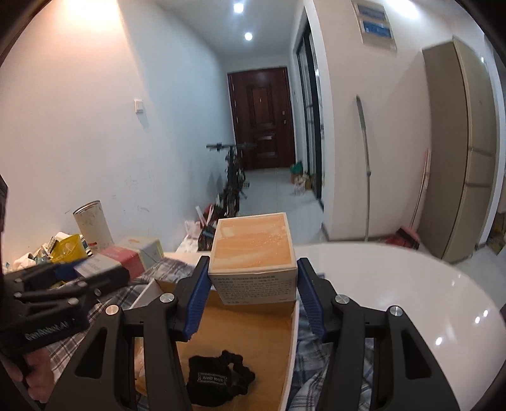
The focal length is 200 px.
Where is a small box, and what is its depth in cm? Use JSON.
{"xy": [253, 256], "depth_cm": 10.7}
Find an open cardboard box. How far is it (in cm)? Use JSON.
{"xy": [247, 326], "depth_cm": 23.9}
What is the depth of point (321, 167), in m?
2.33
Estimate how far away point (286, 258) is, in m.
0.10
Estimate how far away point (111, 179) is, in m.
0.84
